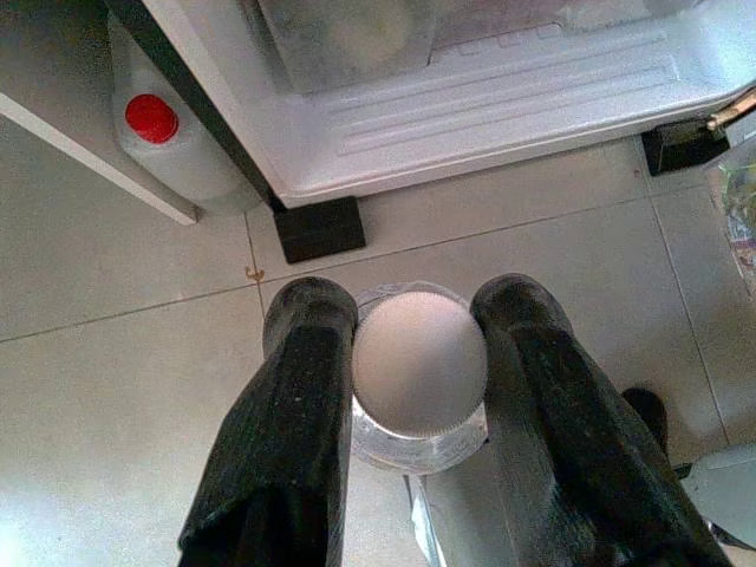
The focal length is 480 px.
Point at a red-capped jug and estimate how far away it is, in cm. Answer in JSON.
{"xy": [164, 137], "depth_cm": 46.8}
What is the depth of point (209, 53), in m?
0.332
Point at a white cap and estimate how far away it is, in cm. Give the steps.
Pixel: (419, 359)
Opposite edges: (419, 292), (419, 436)
Span in the image = 436 − 292 = 144 px
True span ≈ 2.6 cm
Depth = focal length × true span / span in the image = 480 × 2.6 / 144 = 8.7 cm
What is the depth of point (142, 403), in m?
0.664
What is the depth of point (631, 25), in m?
0.596
